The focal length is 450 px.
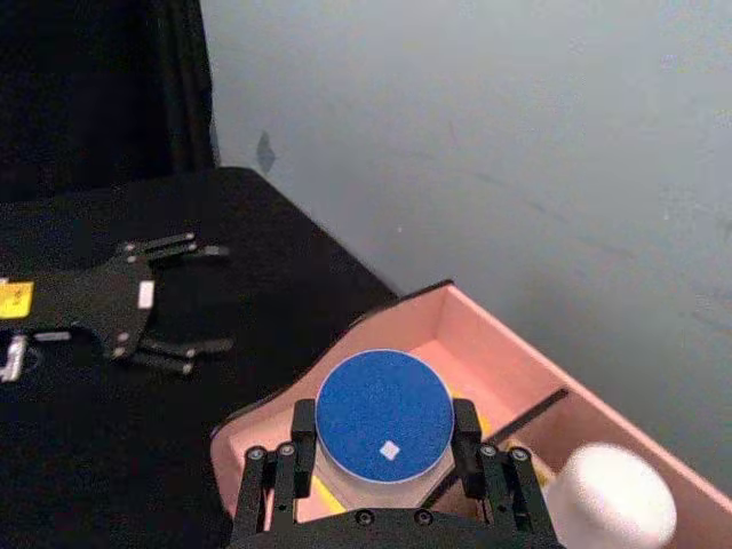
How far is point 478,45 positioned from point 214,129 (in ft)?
2.236

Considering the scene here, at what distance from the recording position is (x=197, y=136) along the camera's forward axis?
0.868m

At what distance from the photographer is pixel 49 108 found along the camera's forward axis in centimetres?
71.5

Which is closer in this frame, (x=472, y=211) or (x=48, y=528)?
(x=48, y=528)

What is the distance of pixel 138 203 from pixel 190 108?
260 millimetres

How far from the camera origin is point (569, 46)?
0.970 feet

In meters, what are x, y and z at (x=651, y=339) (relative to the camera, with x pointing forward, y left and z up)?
(0.312, -0.201, -0.045)

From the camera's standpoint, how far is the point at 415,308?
12.60 inches

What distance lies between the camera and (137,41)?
2.441ft

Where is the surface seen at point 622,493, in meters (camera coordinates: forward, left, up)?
(0.148, -0.086, -0.072)

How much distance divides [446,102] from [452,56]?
0.037 m

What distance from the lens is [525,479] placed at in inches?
4.97

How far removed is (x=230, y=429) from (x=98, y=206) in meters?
0.518

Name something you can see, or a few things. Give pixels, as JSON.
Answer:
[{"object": "jar", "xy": [384, 414]}]

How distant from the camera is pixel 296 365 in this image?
17.28 inches

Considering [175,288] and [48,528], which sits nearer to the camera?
[48,528]

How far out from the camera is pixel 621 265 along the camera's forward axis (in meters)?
0.314

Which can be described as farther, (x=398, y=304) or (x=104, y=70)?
(x=104, y=70)
